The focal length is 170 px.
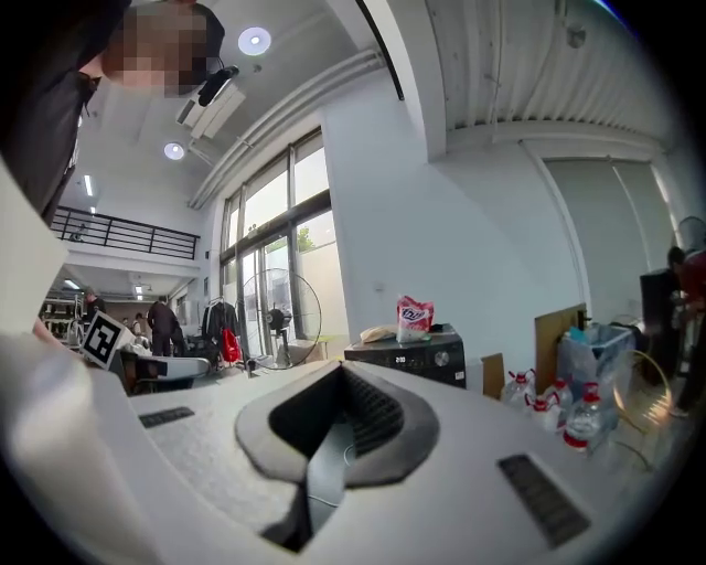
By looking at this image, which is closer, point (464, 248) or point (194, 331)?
point (464, 248)

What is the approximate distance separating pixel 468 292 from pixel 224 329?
360.7 centimetres

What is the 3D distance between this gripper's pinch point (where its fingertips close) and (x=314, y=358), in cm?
188.7

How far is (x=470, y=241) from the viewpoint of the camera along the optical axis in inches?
50.11

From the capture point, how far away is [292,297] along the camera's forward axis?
8.143 feet

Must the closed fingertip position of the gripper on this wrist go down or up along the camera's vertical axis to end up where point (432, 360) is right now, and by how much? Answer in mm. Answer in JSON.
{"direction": "down", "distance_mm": 302}

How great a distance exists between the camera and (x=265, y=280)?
281.6cm

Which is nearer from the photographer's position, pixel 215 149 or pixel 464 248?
pixel 464 248

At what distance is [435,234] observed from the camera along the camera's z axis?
1.410m

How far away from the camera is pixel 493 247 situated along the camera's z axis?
1.181 m

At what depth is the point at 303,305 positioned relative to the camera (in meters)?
2.411

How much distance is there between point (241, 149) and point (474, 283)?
4700 millimetres

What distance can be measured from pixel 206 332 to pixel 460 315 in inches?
151.20

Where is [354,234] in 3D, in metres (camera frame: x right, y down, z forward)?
(0.082, -0.511, 1.750)

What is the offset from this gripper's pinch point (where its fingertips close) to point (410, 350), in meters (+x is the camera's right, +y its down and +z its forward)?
(0.304, 0.265, 0.612)

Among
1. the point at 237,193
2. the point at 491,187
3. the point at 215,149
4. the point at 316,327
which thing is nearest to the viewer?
the point at 491,187

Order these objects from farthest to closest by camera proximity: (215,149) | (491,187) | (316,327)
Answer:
(215,149)
(316,327)
(491,187)

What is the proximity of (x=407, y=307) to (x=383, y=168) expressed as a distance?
162.3cm

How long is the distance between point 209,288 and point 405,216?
13.849 ft

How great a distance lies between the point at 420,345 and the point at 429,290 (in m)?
0.824

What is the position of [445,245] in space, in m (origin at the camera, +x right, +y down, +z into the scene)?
(0.887, -0.331, 1.367)

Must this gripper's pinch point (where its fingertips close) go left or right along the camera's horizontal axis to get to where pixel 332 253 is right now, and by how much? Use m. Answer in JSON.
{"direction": "left", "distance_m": 0.190}

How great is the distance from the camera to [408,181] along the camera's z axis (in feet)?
5.039

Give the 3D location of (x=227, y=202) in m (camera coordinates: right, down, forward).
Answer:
(-3.282, -2.198, 3.781)

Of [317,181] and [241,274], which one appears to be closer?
[317,181]

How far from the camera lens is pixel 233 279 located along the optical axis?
129.86 inches

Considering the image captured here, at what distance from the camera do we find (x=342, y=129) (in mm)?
1955
